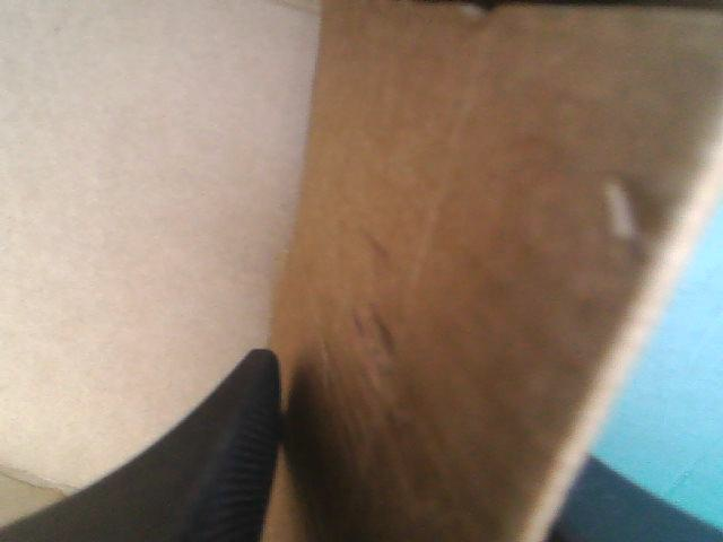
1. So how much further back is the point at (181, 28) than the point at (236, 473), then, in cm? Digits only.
6.2
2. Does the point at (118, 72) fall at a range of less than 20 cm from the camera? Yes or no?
yes
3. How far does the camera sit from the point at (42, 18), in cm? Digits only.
15.0
